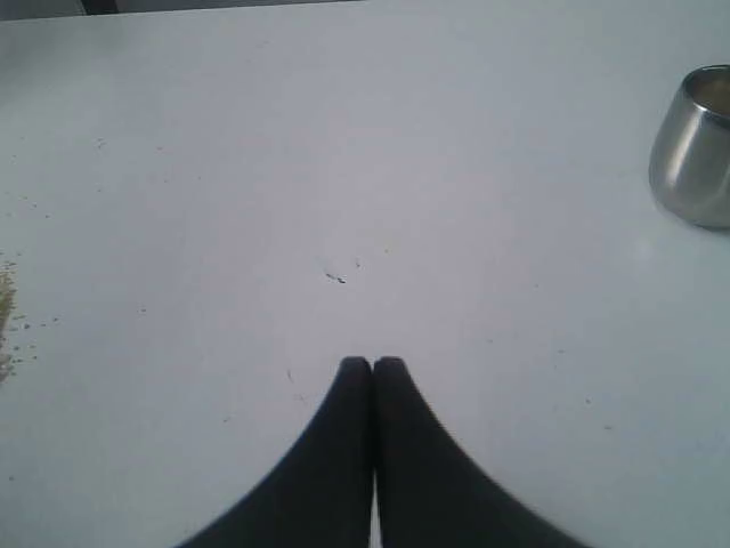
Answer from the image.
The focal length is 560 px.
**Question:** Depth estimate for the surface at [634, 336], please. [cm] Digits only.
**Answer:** 28

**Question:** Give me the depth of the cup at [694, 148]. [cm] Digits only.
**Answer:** 31

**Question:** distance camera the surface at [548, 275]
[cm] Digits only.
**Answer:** 32

